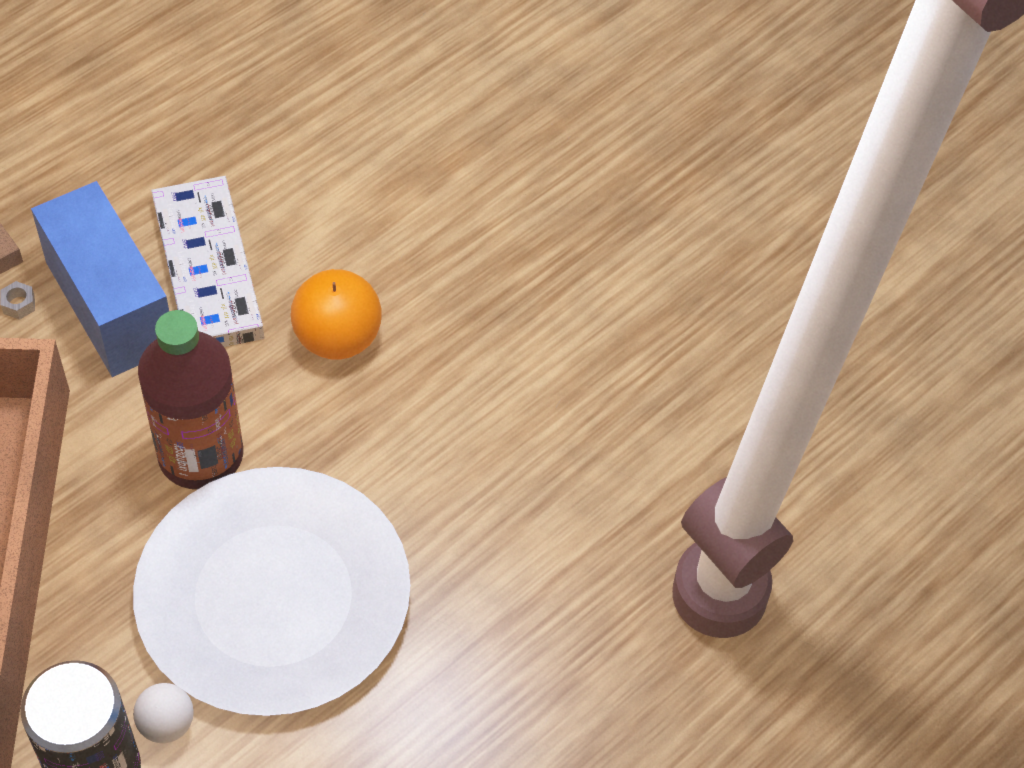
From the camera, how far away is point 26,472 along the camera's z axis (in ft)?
4.867

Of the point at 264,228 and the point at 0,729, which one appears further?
the point at 264,228

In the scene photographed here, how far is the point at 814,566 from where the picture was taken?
1.549 metres

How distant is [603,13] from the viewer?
1.847 m

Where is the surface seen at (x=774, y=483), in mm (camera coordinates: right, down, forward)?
(177, 67, 1355)

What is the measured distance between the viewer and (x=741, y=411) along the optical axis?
1621mm

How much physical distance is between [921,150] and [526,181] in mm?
682

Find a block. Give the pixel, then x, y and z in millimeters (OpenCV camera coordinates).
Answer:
[101,274], at (-324, -86, 1581)

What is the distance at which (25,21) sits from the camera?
1.817m

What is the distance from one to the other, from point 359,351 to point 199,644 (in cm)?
27.4

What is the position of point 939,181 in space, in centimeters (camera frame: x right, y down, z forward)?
(37.4, -17.7, 175.5)

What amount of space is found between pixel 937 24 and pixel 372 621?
67.7 centimetres

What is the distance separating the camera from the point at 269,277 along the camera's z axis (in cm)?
167.6

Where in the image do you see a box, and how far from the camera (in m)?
(208, 259), 1.659 m

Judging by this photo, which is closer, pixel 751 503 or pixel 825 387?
pixel 825 387

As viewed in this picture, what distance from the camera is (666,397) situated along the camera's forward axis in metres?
1.626

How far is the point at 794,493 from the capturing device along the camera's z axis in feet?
5.192

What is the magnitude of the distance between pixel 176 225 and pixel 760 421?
0.592 meters

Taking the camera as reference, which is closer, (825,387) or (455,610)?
(825,387)
